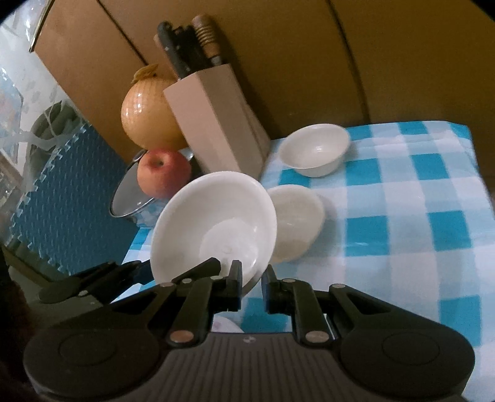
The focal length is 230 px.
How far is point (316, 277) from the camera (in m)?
0.250
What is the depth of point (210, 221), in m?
0.196
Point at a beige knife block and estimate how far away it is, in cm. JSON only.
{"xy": [216, 117], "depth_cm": 31.2}
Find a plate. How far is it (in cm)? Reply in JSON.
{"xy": [225, 325], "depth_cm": 24.3}
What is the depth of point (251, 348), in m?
0.053
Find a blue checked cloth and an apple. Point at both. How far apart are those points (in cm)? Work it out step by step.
Blue checked cloth: at (402, 216), depth ~ 23.9 cm
Apple: at (163, 173), depth ~ 31.3 cm
Gap in the image plane ~ 31.7 cm
Depth gap = 31.3 - 23.9 = 7.4 cm
Total distance = sqrt(gap in the image plane**2 + depth gap**2) = sqrt(31.7**2 + 7.4**2) = 32.6 cm
